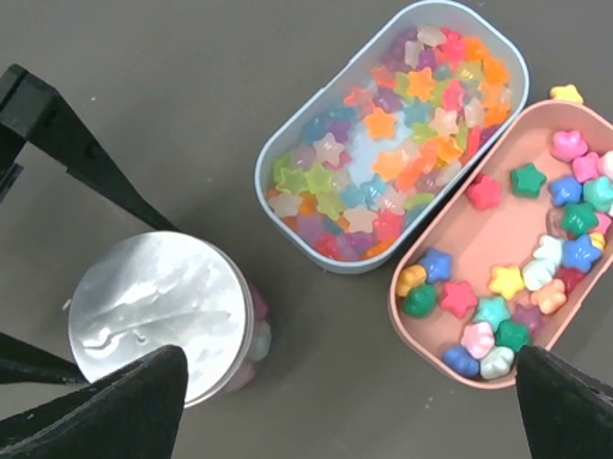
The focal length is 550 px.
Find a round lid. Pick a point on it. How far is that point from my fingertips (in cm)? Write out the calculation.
Where the fingertips would meet: at (351, 358), depth ~ 14.9 cm
Round lid: at (162, 289), depth ~ 26.0 cm
Forward = object depth - fingertip depth = 26.0 - 14.9 = 11.1 cm
Right of the fingertips ~ -9.2 cm
Down from the fingertips ~ -1.7 cm
Straight-line distance = sqrt(forward**2 + right**2 + down**2) = sqrt(11.1**2 + (-9.2)**2 + (-1.7)**2) = 14.5 cm
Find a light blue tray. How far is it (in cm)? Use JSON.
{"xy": [431, 11], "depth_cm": 36.4}
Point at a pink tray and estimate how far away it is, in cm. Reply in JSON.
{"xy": [482, 240], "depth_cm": 37.1}
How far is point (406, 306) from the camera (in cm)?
34.7
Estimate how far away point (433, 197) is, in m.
0.356
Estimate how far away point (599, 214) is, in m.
0.366
